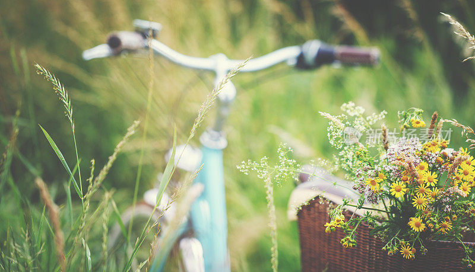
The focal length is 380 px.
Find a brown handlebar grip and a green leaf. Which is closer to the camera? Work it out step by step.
Brown handlebar grip: at (357, 56), depth ≈ 74.4 cm
Green leaf: at (167, 171), depth ≈ 50.0 cm
Comparison: 50.0 < 74.4
Closer to the camera: green leaf
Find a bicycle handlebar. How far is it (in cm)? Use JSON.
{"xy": [289, 53], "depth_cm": 77.3}
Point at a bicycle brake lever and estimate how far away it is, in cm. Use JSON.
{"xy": [98, 52], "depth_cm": 69.1}
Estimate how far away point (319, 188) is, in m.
0.474
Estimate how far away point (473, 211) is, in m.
0.401
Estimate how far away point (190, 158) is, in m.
0.779
